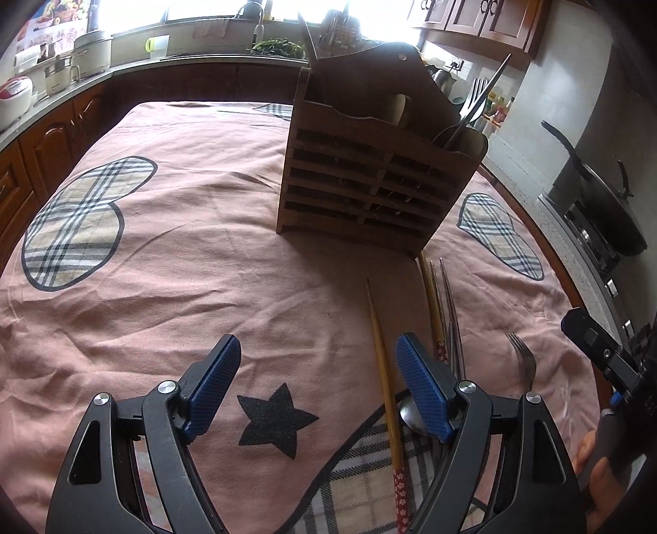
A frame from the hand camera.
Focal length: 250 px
- Determine whether the tabletop at column 164, row 287 is located at a distance greater than 8 inches from the camera.
- no
- How far away does the wooden utensil holder at column 381, row 164 sit from the point where this was shot? No need to be exact. Spell it out.
- seven inches
- Looking at this photo, what's the depth of the surface at column 111, row 383? No need to be exact. Spell it out.
- four inches
- Is the surface at column 274, row 107 nearer to the camera than the surface at column 348, row 72, or the other way round?
- the surface at column 348, row 72
- Is the surface at column 256, row 315 or is the surface at column 457, row 88 the farther one from the camera?
- the surface at column 457, row 88
- Between the wooden utensil holder at column 381, row 164 and the tabletop at column 164, row 287, how far is it? No need to be exact. Spell it out.
- seven inches
